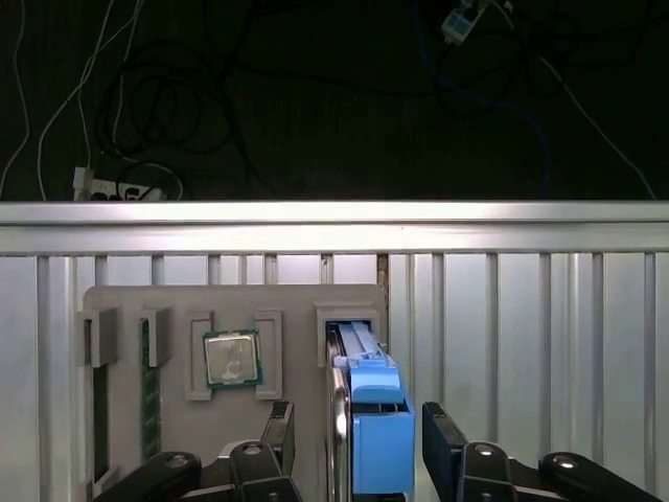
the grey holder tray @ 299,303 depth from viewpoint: 28.8 centimetres
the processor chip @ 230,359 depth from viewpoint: 27.3 centimetres
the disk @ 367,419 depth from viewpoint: 13.7 centimetres
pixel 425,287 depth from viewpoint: 29.9 centimetres
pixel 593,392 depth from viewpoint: 30.3 centimetres
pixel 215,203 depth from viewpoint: 29.2 centimetres
